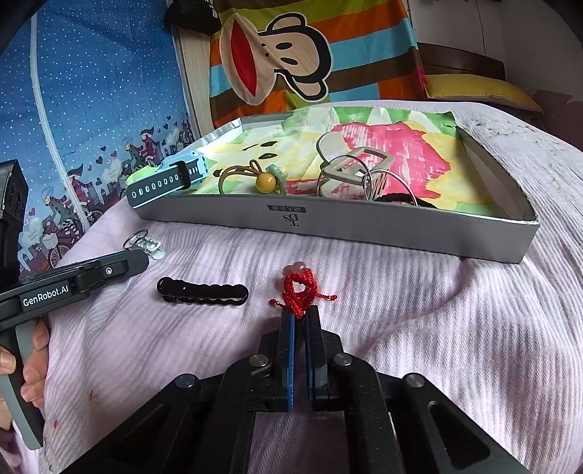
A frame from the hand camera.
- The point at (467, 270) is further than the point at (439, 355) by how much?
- 1.3 in
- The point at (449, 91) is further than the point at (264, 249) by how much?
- 23.8 in
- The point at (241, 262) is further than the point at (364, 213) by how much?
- 0.9 in
